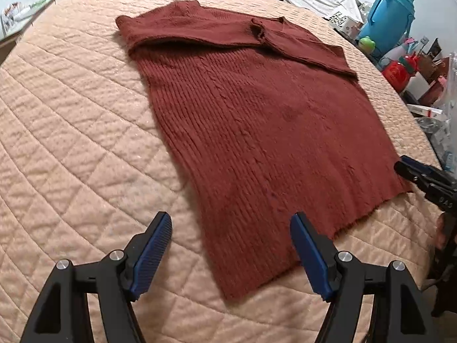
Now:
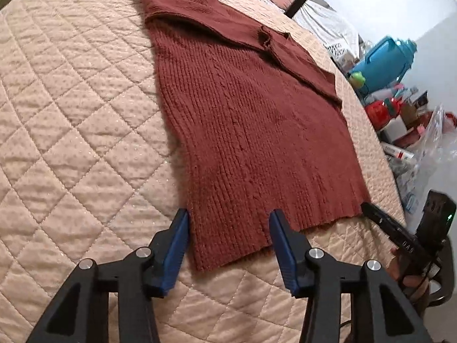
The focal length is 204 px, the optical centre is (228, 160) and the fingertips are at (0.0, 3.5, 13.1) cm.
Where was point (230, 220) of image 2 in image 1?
[256, 242]
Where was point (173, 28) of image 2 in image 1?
[158, 52]
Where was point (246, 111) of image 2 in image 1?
[255, 117]
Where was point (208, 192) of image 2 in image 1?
[228, 220]
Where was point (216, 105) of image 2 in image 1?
[221, 121]
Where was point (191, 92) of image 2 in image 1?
[191, 115]
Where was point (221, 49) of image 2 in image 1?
[214, 57]
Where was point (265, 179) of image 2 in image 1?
[289, 187]
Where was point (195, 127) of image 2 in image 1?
[201, 154]
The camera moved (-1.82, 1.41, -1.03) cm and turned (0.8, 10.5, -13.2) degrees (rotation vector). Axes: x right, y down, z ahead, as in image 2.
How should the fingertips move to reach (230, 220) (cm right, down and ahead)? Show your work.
Same point in image 1: (256, 242)
Lens distortion: small
Corrected for the turn = (256, 242) rotated by (-0.8, -10.5, 13.2) degrees = (199, 245)
Disparity in x = 199 - 230 = -31 px
Pixels from centre = 199 - 228 = -29 px
Depth = (focal length * move right - pixels from centre * move ahead) / disparity = (204 * (-1.82) - (-29) * (-1.03)) / (-31) = (-371.28 - 29.87) / (-31) = -401.15 / (-31) = 12.9 cm
Right of the camera = (x - centre x) * depth / focal length = (230 - 228) * 12.9 / 204 = 0.1 cm
Down from the camera = (y - centre y) * depth / focal length = (220 - 160) * 12.9 / 204 = 3.8 cm
From the fingertips = (right, down, depth) - fingertips = (0.1, 3.8, 12.9) - (0.0, 3.5, 13.1) = (0.1, 0.3, -0.2) cm
Is that point where the fingertips would close? yes
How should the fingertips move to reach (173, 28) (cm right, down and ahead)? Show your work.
Same point in image 1: (158, 52)
Lens distortion: too large to triangulate
Depth ≈ 17.9 cm
Right of the camera ≈ -6.0 cm
Down from the camera ≈ -14.1 cm
From the fingertips = (right, down, depth) - fingertips = (-6.0, -14.1, 17.9) - (0.0, 3.5, 13.1) = (-6.0, -17.6, 4.8) cm
Is that point where the fingertips would close? no
